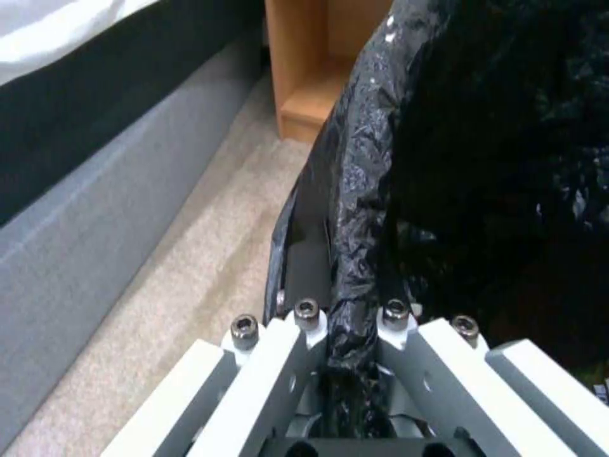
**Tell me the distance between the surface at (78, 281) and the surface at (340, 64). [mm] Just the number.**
749

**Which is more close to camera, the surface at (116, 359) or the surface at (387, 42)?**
surface at (387, 42)

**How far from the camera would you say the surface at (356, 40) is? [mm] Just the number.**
909

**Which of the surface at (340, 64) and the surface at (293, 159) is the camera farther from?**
surface at (340, 64)

